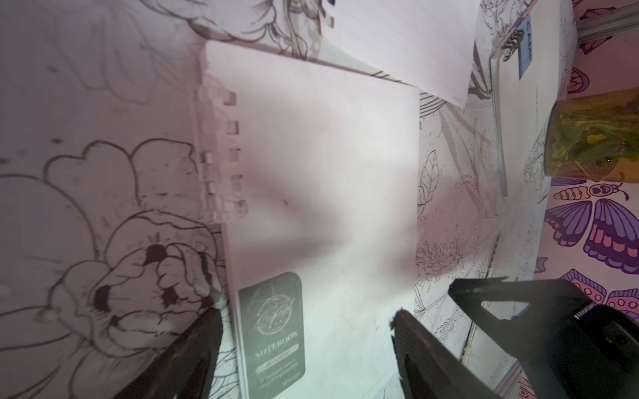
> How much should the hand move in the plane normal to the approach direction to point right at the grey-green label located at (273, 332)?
It's 1.8 centimeters to the left and 2.1 centimeters down in the gripper's frame.
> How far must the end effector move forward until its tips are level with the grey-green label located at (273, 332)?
1.0 centimeters in the pointing direction.
